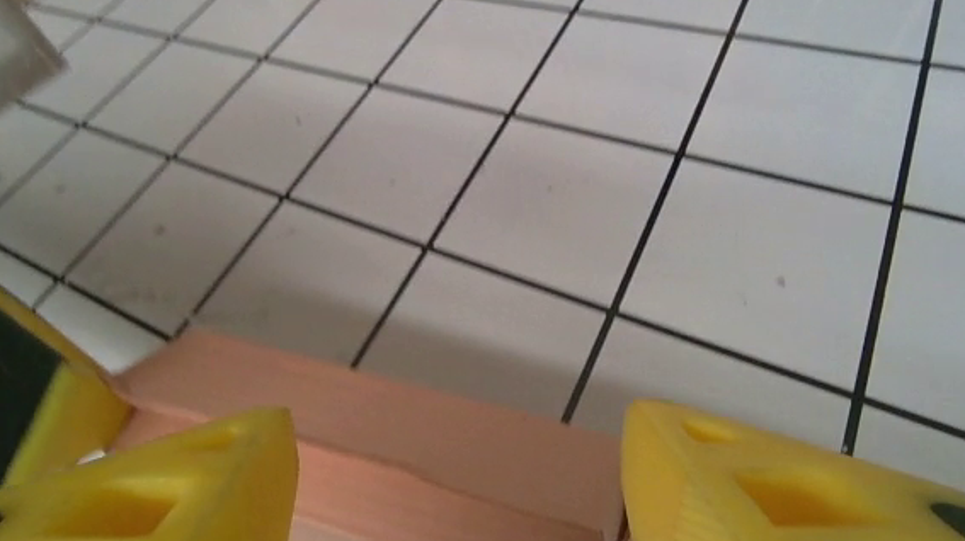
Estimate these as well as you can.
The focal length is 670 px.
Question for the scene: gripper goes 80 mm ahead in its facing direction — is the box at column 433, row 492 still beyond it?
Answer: No
